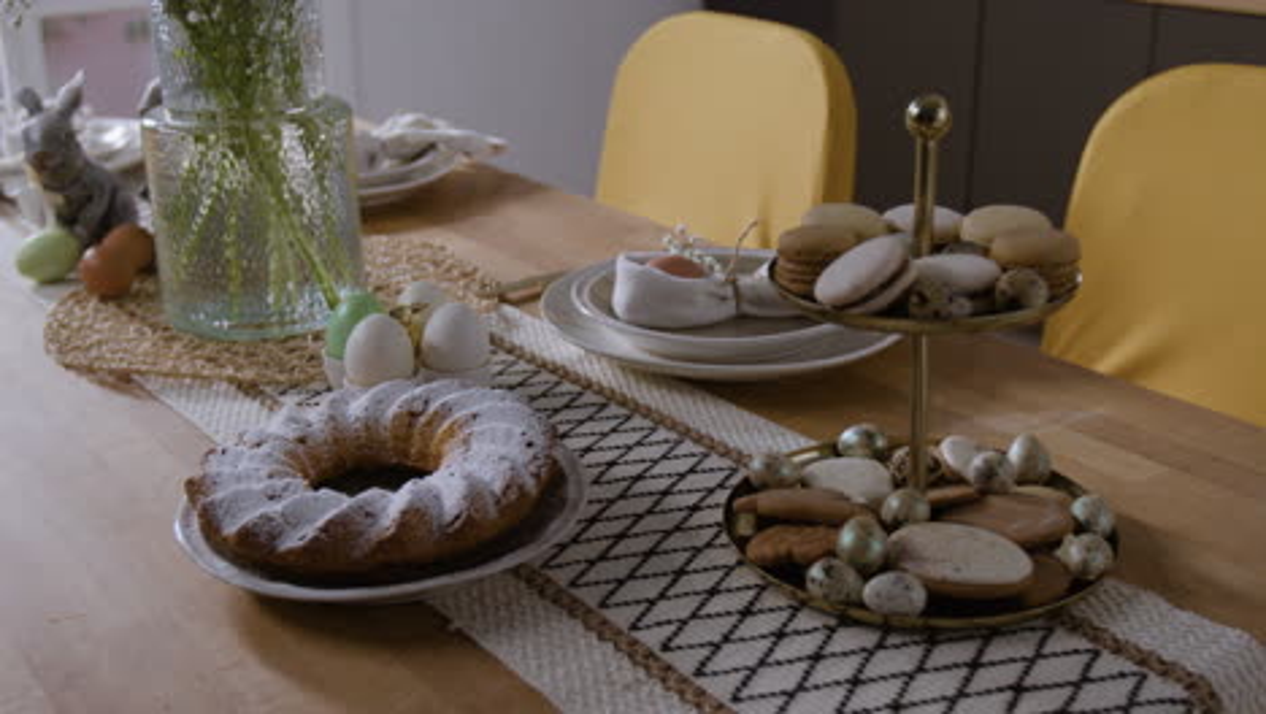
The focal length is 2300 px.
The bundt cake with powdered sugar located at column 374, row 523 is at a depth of 142cm.
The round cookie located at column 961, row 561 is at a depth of 139cm.
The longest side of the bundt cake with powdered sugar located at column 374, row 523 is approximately 23cm.
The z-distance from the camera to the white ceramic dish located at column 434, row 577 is 143cm.
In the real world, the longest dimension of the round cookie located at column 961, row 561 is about 9cm.
